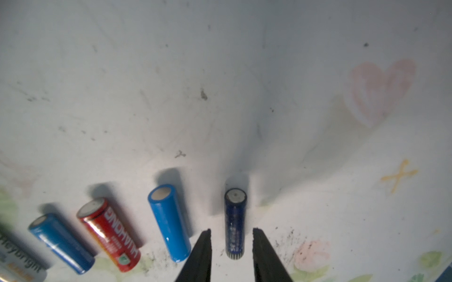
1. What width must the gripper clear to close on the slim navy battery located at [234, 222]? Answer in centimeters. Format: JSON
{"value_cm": 1.2}
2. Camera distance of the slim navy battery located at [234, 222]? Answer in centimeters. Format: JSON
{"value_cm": 9.4}
